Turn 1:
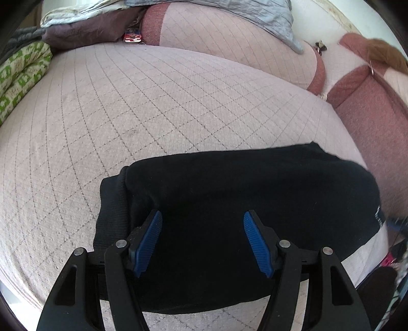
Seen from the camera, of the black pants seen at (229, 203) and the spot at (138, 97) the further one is the spot at (138, 97).
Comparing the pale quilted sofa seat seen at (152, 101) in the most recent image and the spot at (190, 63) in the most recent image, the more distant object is the spot at (190, 63) in the most recent image.
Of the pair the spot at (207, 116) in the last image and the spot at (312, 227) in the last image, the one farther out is the spot at (207, 116) in the last image.
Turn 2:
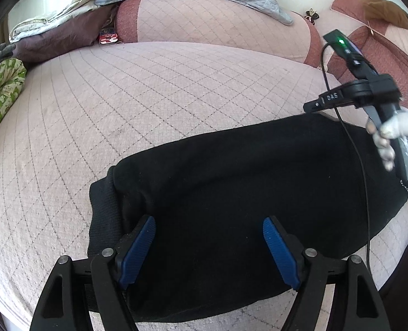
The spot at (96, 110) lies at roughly 19cm from the camera.
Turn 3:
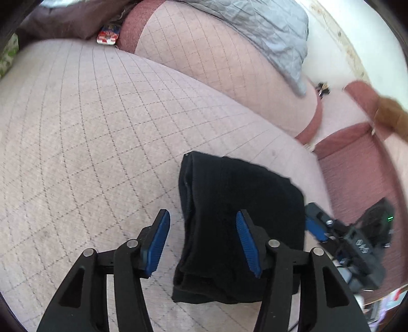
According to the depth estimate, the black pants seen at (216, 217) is 13cm from the camera.
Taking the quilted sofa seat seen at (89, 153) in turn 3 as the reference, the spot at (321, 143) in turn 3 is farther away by 38cm.
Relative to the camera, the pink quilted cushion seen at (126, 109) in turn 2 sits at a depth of 19cm.
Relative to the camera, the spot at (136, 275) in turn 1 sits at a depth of 6cm.
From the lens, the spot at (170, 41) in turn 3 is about 30cm away.
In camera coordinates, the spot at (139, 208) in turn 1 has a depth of 12cm.
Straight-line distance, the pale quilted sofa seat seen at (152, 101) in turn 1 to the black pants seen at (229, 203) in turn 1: 17cm.
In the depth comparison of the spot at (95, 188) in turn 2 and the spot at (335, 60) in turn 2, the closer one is the spot at (95, 188) in turn 2.
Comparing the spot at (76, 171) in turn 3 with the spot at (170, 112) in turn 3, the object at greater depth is the spot at (170, 112) in turn 3.
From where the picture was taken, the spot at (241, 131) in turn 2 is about 16cm away.
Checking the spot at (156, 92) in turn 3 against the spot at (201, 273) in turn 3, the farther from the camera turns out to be the spot at (156, 92) in turn 3.
